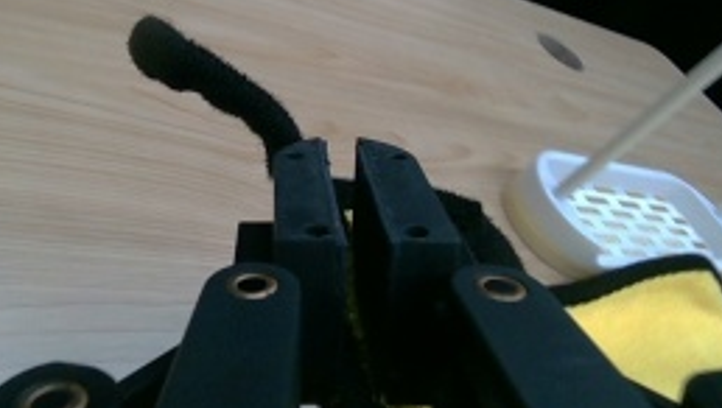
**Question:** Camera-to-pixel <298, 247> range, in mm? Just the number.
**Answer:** 77

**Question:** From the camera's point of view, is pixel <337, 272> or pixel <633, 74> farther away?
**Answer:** pixel <633, 74>

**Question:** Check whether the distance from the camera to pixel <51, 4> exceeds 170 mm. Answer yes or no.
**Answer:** yes

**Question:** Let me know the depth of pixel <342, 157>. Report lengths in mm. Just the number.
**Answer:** 283

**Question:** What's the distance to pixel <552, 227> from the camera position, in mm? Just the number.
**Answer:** 307

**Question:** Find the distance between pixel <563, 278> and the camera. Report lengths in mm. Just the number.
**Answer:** 315

